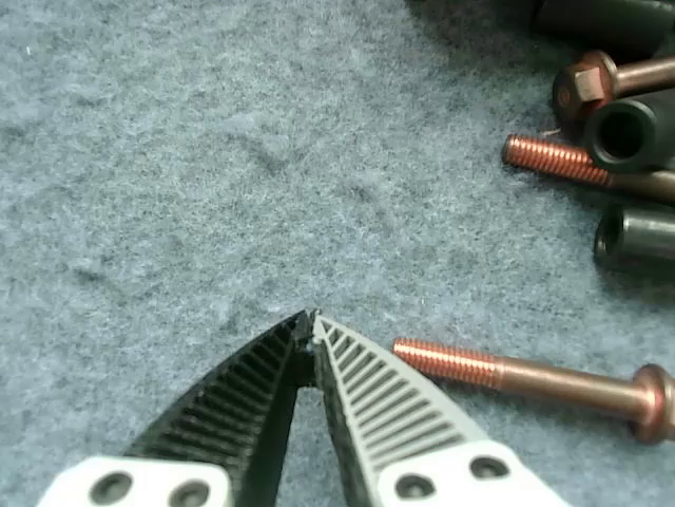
<question>Of the spot at (451, 415) and the spot at (558, 69), is the latter farther from the camera?</question>
<answer>yes</answer>
<question>Could you estimate how far the spot at (69, 51) is from the camera? A rough figure will do. Don't use digits.</question>
<answer>sixteen centimetres</answer>
<question>Find the depth of the spot at (66, 141). A rough figure will do. Don't use digits.</question>
<answer>fifteen centimetres</answer>
